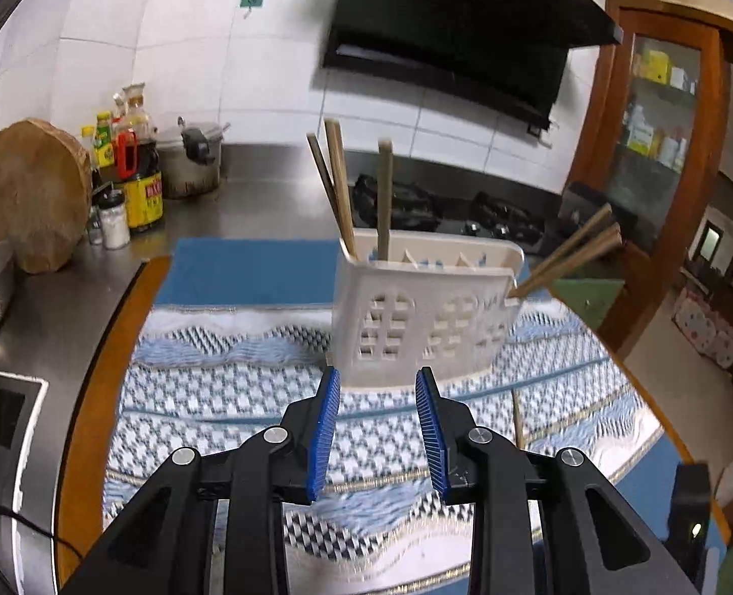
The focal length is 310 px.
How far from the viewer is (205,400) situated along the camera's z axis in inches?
9.89

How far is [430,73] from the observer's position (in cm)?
78.0

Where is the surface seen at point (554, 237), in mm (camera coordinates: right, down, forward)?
(677, -219, 966)

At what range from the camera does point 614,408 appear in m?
0.311

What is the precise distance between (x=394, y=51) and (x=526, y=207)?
87.1cm

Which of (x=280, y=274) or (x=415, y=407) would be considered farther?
(x=280, y=274)

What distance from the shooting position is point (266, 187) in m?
0.841

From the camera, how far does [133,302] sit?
1.140 ft

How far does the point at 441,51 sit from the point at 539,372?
945 millimetres

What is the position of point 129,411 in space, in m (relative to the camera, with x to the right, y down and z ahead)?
(-0.221, 0.105, 0.212)

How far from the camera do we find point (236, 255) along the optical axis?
451mm

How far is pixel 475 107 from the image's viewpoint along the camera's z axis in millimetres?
931

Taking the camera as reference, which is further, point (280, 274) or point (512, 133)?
point (512, 133)

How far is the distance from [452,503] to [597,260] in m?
1.197

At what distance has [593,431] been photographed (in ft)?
0.919

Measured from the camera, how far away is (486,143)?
1032 mm

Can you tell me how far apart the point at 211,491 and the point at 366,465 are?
0.200 meters

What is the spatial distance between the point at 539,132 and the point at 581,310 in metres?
0.751

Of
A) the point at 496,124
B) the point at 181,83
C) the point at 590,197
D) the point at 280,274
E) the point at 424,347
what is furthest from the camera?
the point at 496,124

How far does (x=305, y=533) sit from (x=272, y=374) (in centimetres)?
15.9

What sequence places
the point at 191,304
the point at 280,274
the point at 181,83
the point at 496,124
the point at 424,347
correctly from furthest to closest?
the point at 496,124
the point at 181,83
the point at 280,274
the point at 191,304
the point at 424,347

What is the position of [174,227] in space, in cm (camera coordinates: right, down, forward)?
(-41.1, -14.9, 56.2)
